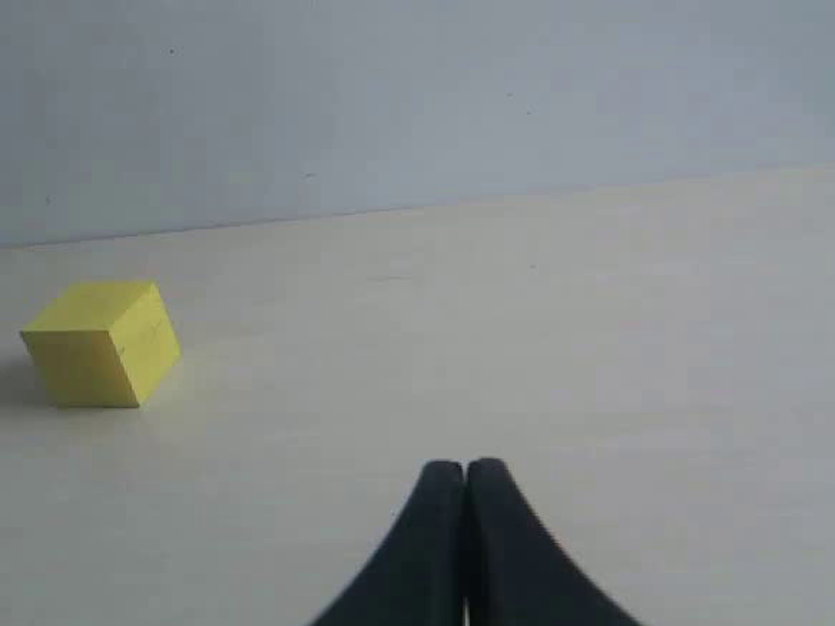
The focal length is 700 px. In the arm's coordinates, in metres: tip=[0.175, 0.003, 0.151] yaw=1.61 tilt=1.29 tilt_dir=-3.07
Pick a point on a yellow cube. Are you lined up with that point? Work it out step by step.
Yellow cube: at (105, 345)
Where the gripper would land if lowered vertically: below the picture
Gap right in the picture ≈ -0.223 m
Gap up in the picture ≈ 0.258 m
Picture right, in the arm's axes = (cos(yaw), sin(yaw)) = (cos(1.61), sin(1.61)) = (-0.039, 0.999)
Picture up, in the arm's axes = (-sin(yaw), cos(yaw)) = (-0.999, -0.039)
Move = gap right * picture right + gap up * picture up = -0.223 * (-0.039, 0.999) + 0.258 * (-0.999, -0.039) = (-0.249, -0.233) m
Goal = tip + move = (0.175, 0.003) + (-0.249, -0.233) = (-0.074, -0.230) m
Length of the move = sqrt((-0.249)^2 + (-0.233)^2) = 0.341 m
Lined up (within 0.02 m)? 0.341 >= 0.02, so no
